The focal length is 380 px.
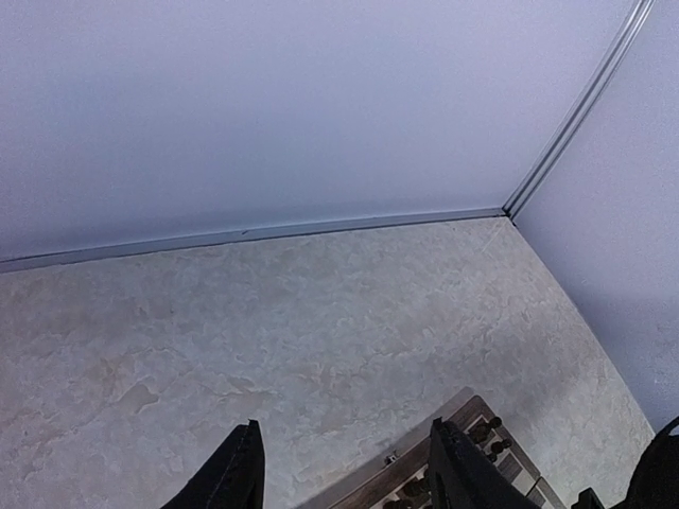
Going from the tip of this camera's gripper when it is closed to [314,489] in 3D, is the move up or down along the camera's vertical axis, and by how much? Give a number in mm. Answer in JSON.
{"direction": "down", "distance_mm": 183}

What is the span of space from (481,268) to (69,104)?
0.663 metres

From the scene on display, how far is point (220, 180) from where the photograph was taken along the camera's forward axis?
1.534ft

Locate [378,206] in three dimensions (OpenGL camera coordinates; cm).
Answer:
(6.6, 8.6, -65.2)

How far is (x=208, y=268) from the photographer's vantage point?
464 millimetres

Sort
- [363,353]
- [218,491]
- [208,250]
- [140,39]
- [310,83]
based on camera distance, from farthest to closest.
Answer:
[208,250] → [363,353] → [310,83] → [140,39] → [218,491]

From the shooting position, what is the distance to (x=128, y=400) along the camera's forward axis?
0.322 meters

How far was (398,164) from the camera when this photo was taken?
23.12 inches

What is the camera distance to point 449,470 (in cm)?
7.7

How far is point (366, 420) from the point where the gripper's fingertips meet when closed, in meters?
0.330

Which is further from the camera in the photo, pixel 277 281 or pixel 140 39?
pixel 277 281

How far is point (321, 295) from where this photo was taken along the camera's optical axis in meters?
0.494

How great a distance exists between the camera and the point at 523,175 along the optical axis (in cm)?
77.8

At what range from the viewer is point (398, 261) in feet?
1.926

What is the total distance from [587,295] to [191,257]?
78.7 cm

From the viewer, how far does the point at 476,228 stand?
0.728 metres

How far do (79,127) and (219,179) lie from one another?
0.195m

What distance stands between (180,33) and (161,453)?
41.0 cm

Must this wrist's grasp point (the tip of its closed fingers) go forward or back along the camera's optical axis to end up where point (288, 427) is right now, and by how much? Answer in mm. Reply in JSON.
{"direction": "forward", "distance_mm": 268}

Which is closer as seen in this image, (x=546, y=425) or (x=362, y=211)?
(x=546, y=425)

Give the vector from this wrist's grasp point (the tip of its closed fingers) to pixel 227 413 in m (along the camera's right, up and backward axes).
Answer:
(-0.118, -0.112, -0.258)

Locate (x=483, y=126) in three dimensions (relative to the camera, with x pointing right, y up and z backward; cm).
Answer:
(24.7, 22.3, -59.3)

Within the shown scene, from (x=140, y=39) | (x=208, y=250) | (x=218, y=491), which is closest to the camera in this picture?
(x=218, y=491)

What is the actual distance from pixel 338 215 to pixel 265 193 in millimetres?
148

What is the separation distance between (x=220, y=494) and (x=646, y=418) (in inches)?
35.91

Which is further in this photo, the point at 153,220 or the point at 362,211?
the point at 362,211

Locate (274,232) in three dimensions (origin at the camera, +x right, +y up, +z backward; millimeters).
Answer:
(-99, 34, -557)
